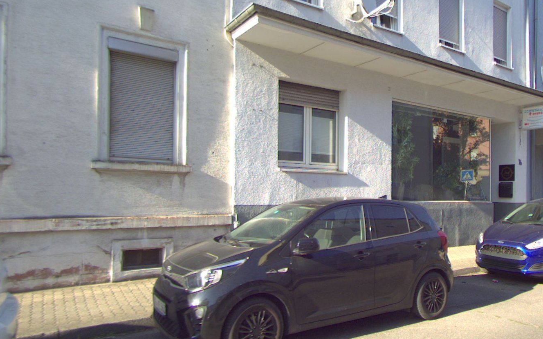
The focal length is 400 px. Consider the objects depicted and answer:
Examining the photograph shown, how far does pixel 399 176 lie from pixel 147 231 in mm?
5895

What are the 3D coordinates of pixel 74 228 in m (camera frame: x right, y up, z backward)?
(-2.82, -0.84, -6.19)

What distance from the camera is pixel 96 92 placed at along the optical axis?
6.41 metres

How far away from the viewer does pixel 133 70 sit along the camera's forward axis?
6.82 metres

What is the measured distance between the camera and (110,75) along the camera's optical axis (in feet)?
21.9

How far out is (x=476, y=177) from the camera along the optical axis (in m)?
10.8

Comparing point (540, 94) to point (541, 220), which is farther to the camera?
point (540, 94)

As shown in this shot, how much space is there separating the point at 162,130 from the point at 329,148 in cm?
353

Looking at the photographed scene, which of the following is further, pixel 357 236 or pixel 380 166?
pixel 380 166

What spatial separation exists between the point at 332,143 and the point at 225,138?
100 inches

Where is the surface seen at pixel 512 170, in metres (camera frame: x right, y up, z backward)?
(7.36, -0.03, -11.53)

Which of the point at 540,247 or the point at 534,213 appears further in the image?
the point at 534,213

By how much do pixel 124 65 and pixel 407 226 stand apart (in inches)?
196

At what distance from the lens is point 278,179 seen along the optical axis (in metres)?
7.73

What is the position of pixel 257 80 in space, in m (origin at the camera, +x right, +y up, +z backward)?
(-0.24, 1.57, -7.58)

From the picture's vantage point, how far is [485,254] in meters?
6.97

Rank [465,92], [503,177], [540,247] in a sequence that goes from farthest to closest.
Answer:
[503,177] > [465,92] > [540,247]

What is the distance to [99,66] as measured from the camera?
255 inches

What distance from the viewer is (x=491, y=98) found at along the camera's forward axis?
36.3 ft

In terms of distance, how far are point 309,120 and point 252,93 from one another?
5.28ft

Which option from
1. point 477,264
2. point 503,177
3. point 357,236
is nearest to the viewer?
point 357,236

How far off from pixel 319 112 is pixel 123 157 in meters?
4.14

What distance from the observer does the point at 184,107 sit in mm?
7059
